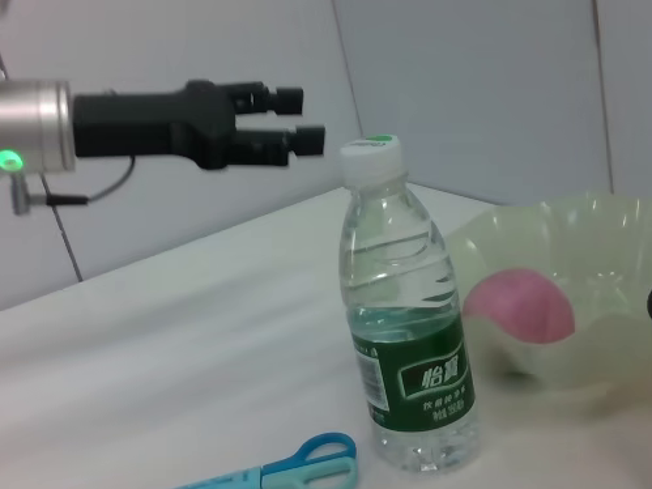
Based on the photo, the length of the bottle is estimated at 17.8 centimeters.
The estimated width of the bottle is 5.7 centimeters.
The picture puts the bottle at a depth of 39.2 centimeters.
